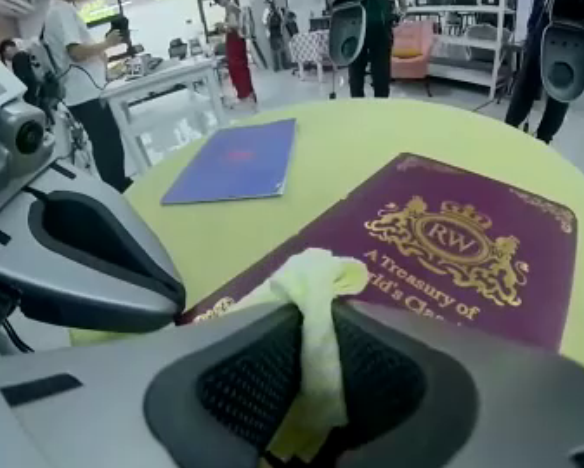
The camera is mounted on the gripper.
pixel [543, 181] distance to camera:
22 centimetres
pixel [295, 87] depth from viewpoint:
359 centimetres
shallower of pixel [111, 314] and pixel [380, 198]:
Pixel [111, 314]
pixel [484, 42] or pixel [108, 227] farther away:
Pixel [484, 42]
distance camera to pixel [177, 104]:
150 centimetres
